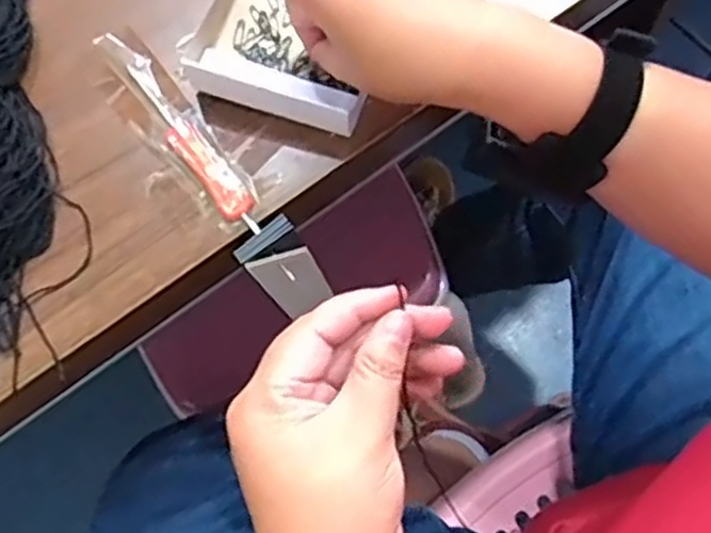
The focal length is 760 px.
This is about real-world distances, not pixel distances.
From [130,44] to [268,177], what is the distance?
123 millimetres

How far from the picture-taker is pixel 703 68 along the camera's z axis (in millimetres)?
1170

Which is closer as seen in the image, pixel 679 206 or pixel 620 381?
pixel 679 206

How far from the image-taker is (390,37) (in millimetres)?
340

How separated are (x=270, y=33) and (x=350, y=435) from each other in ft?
0.827

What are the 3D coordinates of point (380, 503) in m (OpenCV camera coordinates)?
(0.010, 0.086, 0.291)

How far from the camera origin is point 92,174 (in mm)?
419

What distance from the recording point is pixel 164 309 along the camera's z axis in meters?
0.401

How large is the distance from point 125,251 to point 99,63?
119 millimetres

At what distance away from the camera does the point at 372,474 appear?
0.292 metres

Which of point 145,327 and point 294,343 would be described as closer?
point 294,343

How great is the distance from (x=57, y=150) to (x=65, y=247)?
57mm

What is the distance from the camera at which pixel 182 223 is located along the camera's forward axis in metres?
0.407

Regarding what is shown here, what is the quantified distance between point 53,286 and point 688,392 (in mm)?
421

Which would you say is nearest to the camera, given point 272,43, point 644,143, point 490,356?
point 644,143

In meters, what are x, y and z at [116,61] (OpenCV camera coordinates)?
(-0.135, -0.118, 0.434)

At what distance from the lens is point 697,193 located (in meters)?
0.340

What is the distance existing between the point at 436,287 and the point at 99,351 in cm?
38.1

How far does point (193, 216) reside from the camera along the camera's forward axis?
0.407 m

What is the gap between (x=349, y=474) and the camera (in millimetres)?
291

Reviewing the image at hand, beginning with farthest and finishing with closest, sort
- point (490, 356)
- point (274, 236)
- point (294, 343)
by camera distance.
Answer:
point (490, 356), point (274, 236), point (294, 343)

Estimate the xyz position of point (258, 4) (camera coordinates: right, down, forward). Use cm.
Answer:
(-5.7, -15.6, 44.4)

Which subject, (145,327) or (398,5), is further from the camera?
(145,327)
